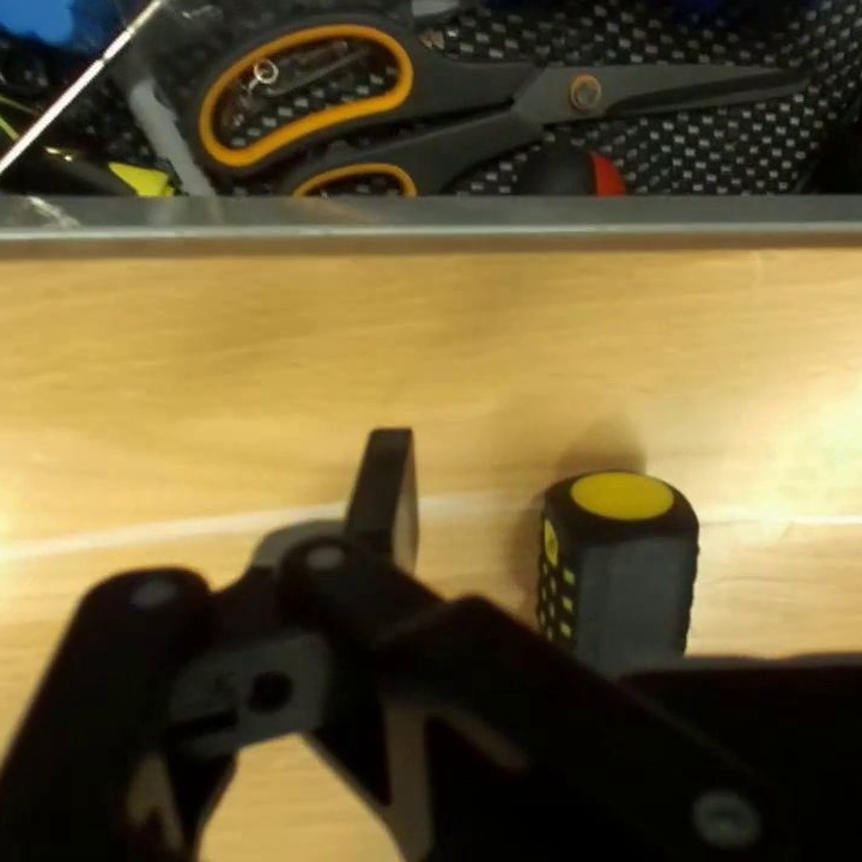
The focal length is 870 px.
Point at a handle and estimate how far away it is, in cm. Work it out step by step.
Position in the image: (629, 587)
Edges: (538, 565), (695, 578)
Span in pixels = √((695 − 538)² + (578 − 565)²) = 158 px
Physical span ≈ 3.3 cm
Depth = focal length × physical span ÷ span in pixels = 870 × 3.3 ÷ 158 = 18.2 cm
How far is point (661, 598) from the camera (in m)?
0.180
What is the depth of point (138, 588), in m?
0.108
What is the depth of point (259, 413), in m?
0.174
